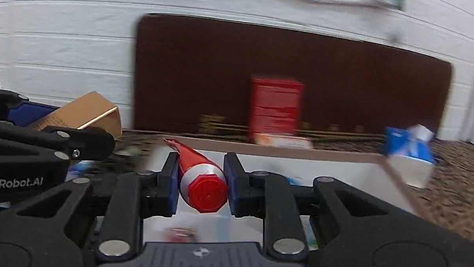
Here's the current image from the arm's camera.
Operator: How far away from the viewer does the box near x=274, y=104 sit, in mm?
Robot: 584 millimeters.
Operator: Can you tell whether the box near x=274, y=104 is broader than 200 millimeters? True or false?
Robot: False.
